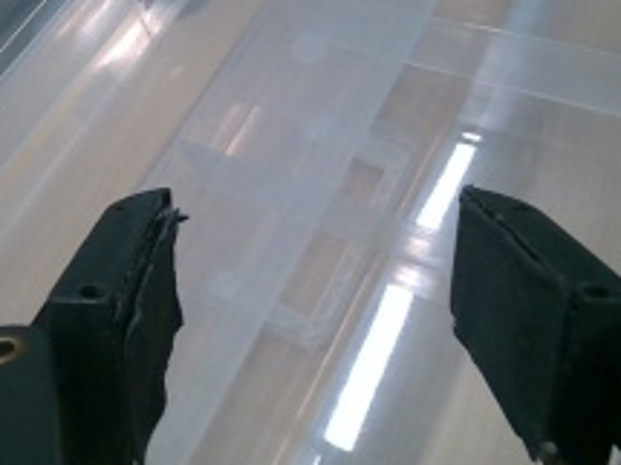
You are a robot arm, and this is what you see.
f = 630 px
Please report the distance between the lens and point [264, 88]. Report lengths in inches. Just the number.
15.8

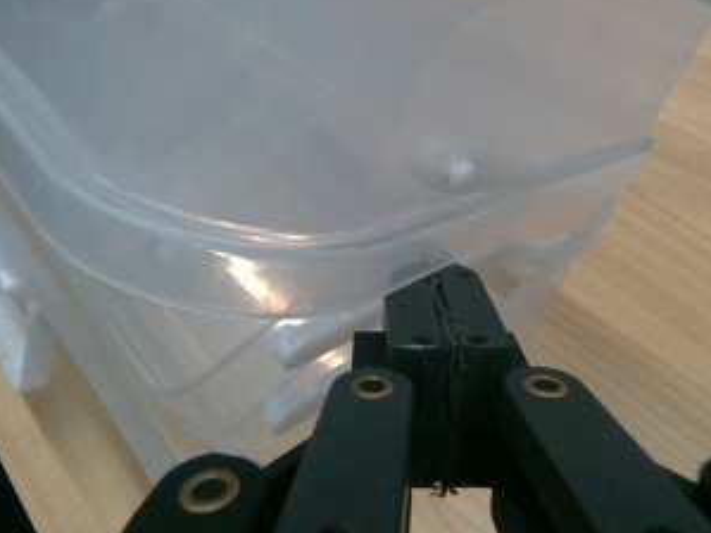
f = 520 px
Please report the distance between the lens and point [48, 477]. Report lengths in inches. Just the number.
9.5

